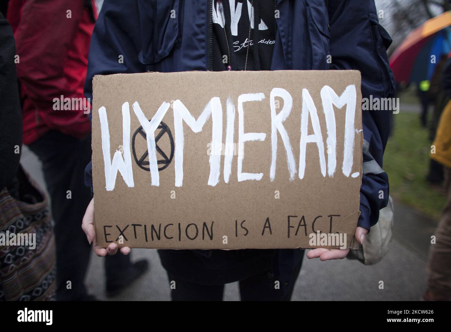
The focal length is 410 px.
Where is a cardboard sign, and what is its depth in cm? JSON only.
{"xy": [228, 158], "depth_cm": 83.5}
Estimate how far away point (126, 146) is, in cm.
83.8
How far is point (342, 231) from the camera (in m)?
0.86
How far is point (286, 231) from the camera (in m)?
0.85
